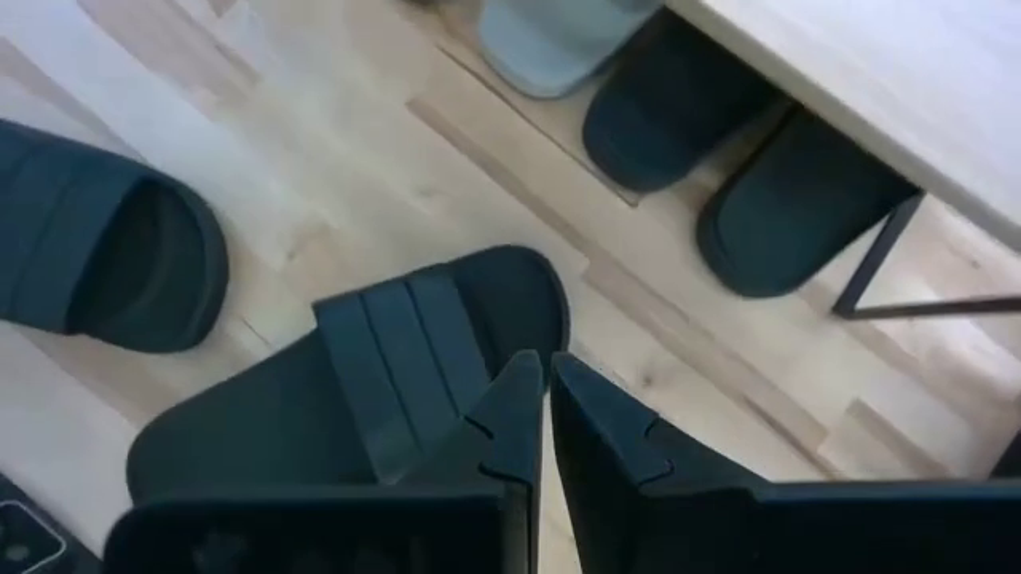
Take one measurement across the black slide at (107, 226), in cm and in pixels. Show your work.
Physical size: about 9.9 cm
Opposite edges: (84, 334), (123, 158)
Apparent size = sqrt((123 - 84)^2 + (334 - 158)^2) = 180 px
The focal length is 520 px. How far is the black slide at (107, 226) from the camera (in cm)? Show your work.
Depth = focal length * physical size / apparent size = 520 * 9.9 / 180 = 28.6 cm
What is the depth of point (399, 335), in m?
0.263
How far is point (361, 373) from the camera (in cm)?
25.7
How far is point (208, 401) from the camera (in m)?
0.291
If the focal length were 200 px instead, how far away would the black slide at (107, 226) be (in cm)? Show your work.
Depth = focal length * physical size / apparent size = 200 * 9.9 / 180 = 11.0 cm
